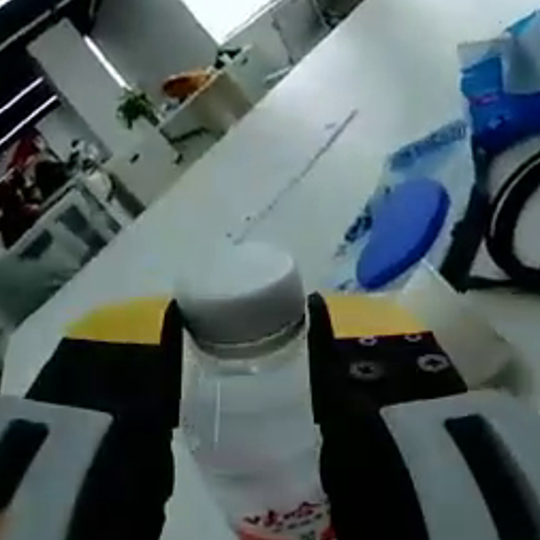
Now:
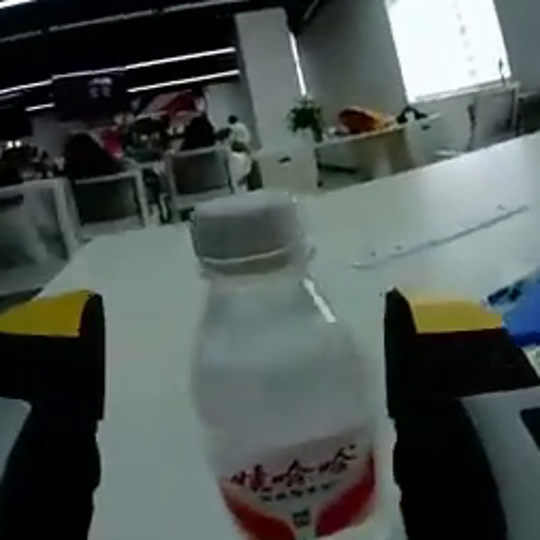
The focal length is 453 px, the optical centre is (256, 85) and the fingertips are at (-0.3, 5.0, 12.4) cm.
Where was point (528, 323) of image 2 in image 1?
[390, 252]
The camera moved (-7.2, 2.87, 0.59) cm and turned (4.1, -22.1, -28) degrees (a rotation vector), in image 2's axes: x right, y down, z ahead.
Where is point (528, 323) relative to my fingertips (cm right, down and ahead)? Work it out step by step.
Match in image 1: (390, 252)
Lens distortion: too large to triangulate
Depth by eye ≈ 24.9 cm
Right of the camera ≈ 19.6 cm
Down from the camera ≈ 17.1 cm
Offset = (right, down, depth) − fingertips = (19.6, 17.1, 24.9) − (-0.3, 5.0, 12.4) = (19.9, 12.1, 12.5) cm
Between the fingers? no
